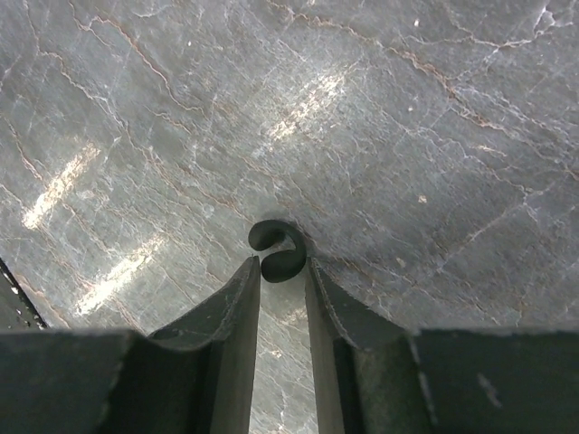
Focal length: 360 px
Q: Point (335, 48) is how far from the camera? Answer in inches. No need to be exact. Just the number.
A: 5
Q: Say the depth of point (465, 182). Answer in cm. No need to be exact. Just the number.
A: 13
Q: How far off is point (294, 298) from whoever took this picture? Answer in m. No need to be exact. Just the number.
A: 0.16
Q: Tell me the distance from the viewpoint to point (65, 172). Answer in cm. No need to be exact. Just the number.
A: 19
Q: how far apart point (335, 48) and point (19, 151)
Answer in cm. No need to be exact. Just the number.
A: 18
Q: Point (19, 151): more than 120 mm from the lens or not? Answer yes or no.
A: Yes
